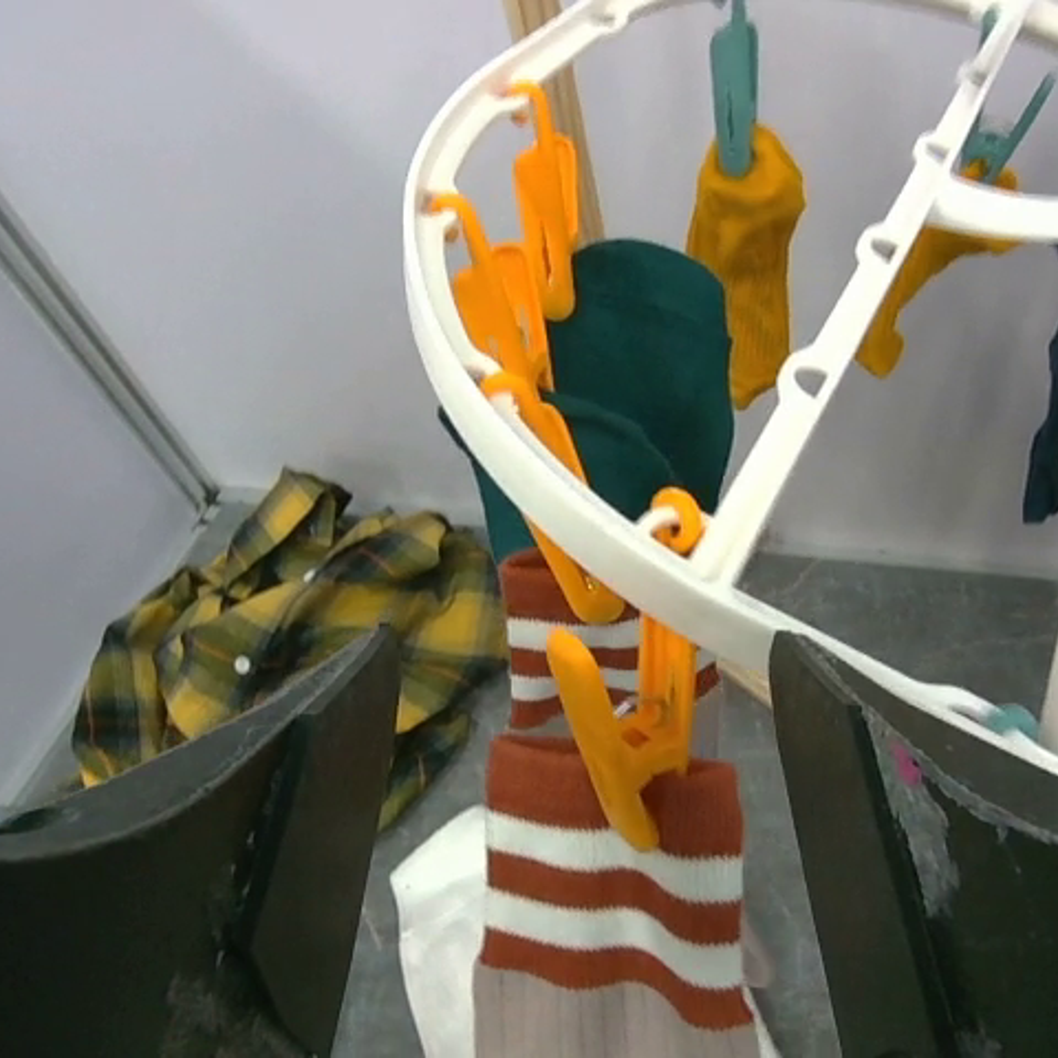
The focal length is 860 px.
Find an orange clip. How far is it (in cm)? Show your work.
Location: (547, 175)
Edges: (541, 90), (553, 319)
Span in the image = sqrt((553 - 541)**2 + (319 - 90)**2) = 229 px
Real span ~ 6.9 cm
Distance from the camera = focal length * real span / span in the image = 860 * 6.9 / 229 = 25.9 cm
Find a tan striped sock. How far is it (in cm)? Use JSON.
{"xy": [611, 942], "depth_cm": 23.1}
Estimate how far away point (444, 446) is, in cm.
88.4
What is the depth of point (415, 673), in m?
0.744
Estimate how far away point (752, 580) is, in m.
0.805
